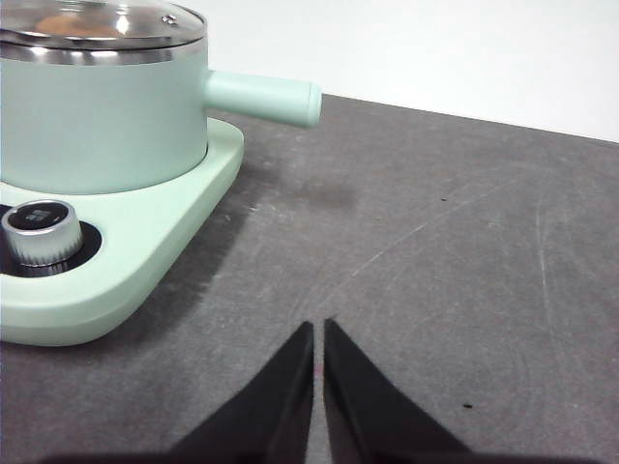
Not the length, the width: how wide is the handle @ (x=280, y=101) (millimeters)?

About 27 millimeters.

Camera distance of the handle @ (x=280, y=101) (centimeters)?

The handle @ (x=280, y=101) sits about 30.0 centimeters away.

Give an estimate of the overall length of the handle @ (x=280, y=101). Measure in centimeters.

That's around 8.0 centimeters.

